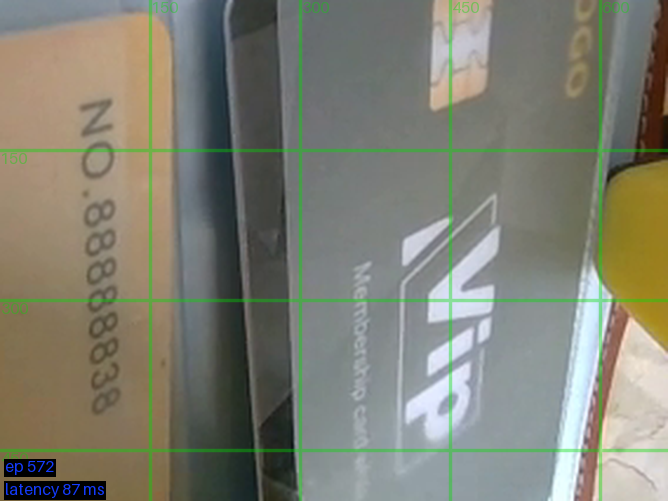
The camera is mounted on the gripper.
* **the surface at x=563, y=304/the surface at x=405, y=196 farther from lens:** surface at x=563, y=304
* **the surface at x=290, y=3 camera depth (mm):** 69
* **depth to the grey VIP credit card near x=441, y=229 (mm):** 93
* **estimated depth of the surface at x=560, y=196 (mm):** 108
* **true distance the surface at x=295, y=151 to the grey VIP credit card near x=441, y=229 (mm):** 24
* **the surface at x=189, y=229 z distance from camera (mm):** 71
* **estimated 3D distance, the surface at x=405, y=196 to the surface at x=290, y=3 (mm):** 24
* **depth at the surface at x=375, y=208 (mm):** 84
